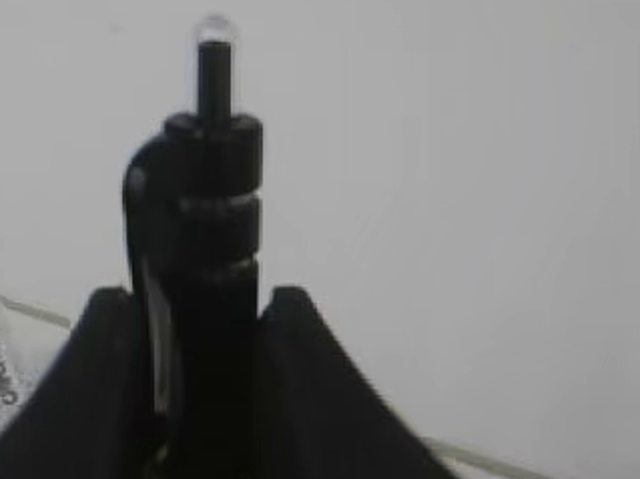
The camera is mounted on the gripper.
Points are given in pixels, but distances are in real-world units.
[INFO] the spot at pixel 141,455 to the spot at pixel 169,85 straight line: 32.7 cm
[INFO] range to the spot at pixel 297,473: 8.4 cm
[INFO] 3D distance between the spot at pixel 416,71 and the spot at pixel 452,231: 9.9 cm
